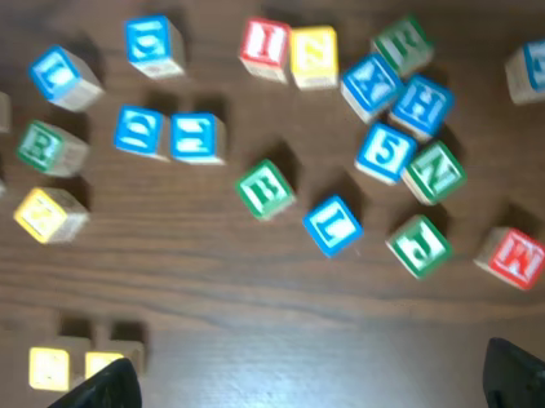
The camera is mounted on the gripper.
Laterally, the wooden block at (51,213) lies away from the gripper tips by 7.1 in left.
Moving straight along its axis, the tool tip reaches the level of the yellow block at (48,359) after 6.5 in.
The forward distance from the fingertips along the approach axis to the wooden block at (51,213) is 8.1 in.
